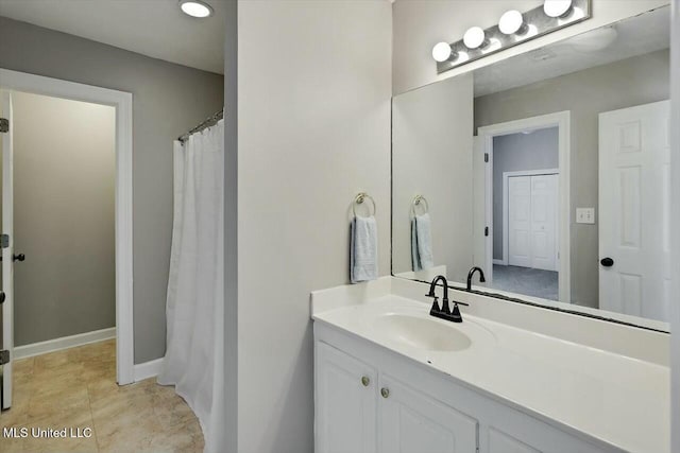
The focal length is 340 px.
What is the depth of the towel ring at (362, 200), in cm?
167.1
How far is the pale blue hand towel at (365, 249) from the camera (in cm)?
162.4
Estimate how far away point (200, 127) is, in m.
2.139
